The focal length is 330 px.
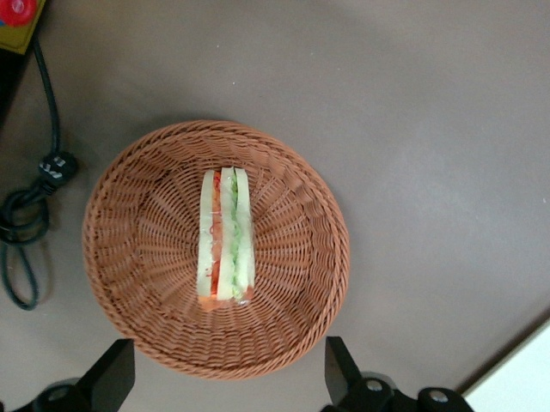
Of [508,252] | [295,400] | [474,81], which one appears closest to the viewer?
[474,81]

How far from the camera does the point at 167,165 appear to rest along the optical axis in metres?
0.379

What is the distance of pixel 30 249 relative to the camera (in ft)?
1.427

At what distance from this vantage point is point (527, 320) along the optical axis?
1.310ft

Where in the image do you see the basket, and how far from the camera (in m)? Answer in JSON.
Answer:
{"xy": [129, 257], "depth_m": 0.404}

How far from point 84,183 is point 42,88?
11.8 cm

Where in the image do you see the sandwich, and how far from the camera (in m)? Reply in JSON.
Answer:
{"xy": [226, 239], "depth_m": 0.309}

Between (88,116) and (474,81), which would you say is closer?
(474,81)

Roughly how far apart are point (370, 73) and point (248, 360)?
352 millimetres

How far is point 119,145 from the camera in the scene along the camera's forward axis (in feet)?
1.302

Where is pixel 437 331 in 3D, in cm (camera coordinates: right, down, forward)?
(19.9, 15.1, 41.1)

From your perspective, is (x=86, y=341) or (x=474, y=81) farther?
(x=86, y=341)

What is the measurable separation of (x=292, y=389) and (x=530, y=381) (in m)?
0.294

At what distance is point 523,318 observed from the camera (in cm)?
39.9

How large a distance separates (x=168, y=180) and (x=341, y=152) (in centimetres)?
20.2

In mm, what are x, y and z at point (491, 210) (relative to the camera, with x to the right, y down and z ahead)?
(243, 1, 376)

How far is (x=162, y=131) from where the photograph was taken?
0.336 m

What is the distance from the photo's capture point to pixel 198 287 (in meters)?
0.288

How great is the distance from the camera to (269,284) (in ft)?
1.301
